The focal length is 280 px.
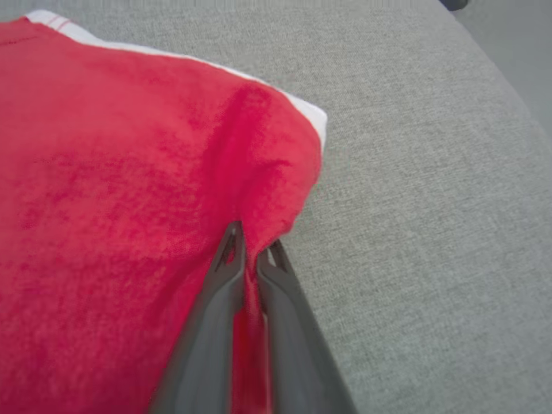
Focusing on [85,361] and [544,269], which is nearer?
[85,361]

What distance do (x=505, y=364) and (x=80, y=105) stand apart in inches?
8.13

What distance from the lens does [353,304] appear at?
116mm

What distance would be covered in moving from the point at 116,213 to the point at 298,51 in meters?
0.132

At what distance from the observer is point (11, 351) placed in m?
0.084

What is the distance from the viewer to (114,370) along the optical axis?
0.092 m

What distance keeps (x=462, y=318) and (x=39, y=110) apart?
19.8 centimetres

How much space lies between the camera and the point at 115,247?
0.103 m

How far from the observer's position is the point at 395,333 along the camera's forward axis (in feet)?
0.378

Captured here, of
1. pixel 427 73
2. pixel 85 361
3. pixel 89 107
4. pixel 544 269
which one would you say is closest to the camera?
pixel 85 361

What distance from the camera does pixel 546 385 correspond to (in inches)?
4.72

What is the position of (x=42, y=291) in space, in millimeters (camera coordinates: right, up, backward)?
(-86, -32, -94)

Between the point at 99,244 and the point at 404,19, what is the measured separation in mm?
229

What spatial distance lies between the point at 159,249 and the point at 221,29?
0.131 m

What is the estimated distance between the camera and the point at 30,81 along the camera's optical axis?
0.112 metres

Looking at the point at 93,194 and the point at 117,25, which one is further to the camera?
the point at 117,25

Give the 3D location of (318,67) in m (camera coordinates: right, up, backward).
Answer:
(0.024, 0.078, -0.161)

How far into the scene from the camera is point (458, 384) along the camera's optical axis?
0.372 ft

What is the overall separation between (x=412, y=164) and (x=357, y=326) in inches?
3.26

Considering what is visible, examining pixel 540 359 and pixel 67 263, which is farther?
pixel 540 359

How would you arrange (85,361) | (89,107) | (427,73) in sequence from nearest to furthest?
(85,361) → (89,107) → (427,73)

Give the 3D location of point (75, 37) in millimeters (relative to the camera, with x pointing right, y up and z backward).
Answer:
(-103, 88, -131)

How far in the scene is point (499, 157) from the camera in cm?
16.1
